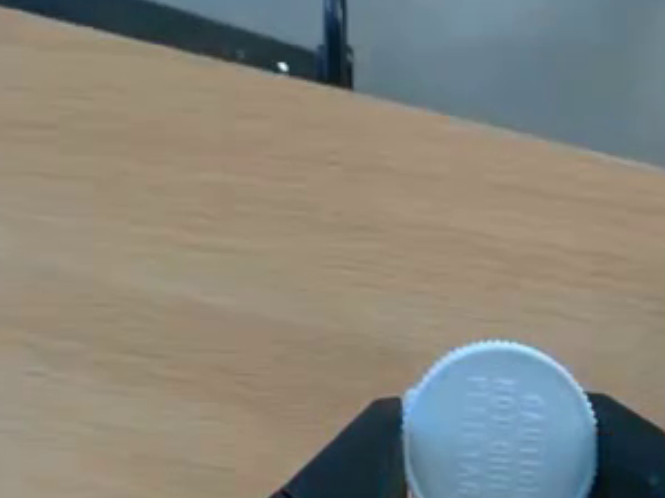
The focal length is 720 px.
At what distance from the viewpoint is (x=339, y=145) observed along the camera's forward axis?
0.186 metres

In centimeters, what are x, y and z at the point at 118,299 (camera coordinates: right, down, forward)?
(-5.0, 1.2, 18.0)

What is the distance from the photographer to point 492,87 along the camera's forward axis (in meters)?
1.226

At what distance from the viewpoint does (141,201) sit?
18.4cm

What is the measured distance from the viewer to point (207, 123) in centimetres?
18.8

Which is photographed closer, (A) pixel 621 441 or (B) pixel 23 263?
(A) pixel 621 441

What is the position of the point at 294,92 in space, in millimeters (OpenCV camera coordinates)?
(-9, -40, 190)

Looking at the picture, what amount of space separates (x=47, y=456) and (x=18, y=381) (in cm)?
1.9

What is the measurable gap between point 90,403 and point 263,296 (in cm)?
4.7

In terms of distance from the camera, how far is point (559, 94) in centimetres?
122.5

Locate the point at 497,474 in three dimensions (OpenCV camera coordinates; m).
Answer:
(0.021, 0.029, 0.090)

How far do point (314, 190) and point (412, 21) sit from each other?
1.136m

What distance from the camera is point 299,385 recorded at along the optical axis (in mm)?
175

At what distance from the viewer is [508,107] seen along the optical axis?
122.0 centimetres

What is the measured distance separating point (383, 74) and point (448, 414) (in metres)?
1.182

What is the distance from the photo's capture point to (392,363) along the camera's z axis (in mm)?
175

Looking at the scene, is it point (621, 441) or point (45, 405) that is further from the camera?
point (45, 405)

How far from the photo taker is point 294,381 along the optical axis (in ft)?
0.573

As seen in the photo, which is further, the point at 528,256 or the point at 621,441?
the point at 528,256

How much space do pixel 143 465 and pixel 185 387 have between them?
0.80 inches
